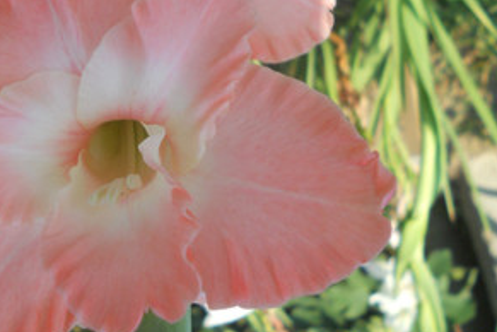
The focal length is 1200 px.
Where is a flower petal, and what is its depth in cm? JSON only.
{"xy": [284, 195], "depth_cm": 27.7}
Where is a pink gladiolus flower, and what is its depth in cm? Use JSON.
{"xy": [123, 163], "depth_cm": 29.2}
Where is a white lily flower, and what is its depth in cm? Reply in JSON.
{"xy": [393, 296], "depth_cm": 74.6}
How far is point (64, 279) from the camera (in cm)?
27.5
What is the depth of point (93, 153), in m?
0.29
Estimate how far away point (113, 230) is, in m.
0.28
